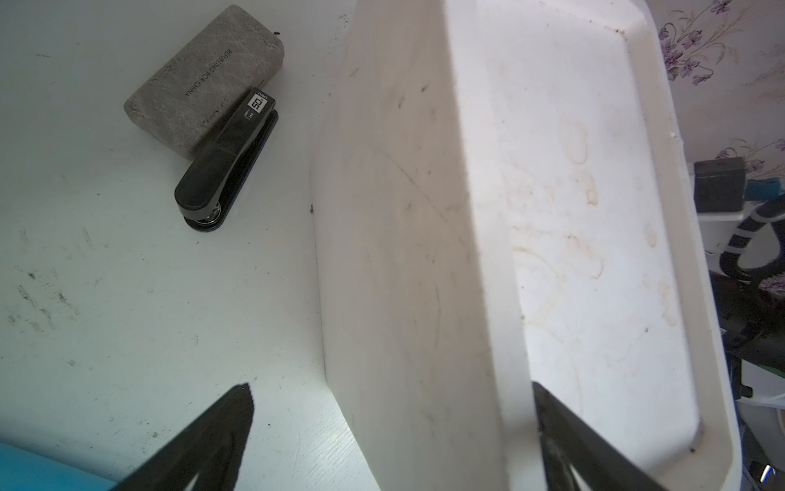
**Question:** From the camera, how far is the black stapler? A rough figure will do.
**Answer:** 0.25 m

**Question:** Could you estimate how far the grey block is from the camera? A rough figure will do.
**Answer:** 0.27 m

